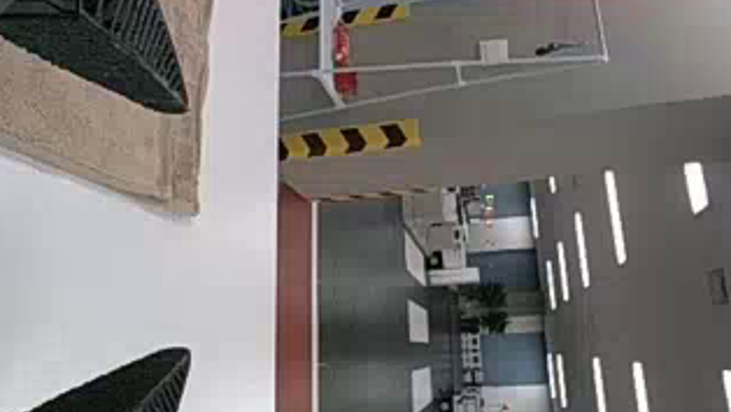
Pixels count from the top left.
Between the spot at pixel (x=641, y=366) and the spot at pixel (x=250, y=261), the greater distance from the camera belongs to the spot at pixel (x=641, y=366).
The spot at pixel (x=629, y=189) lies at a distance from the spot at pixel (x=250, y=261) of about five hundred ninety-six centimetres.
In camera coordinates, the spot at pixel (x=268, y=229) has a depth of fifty-nine centimetres.
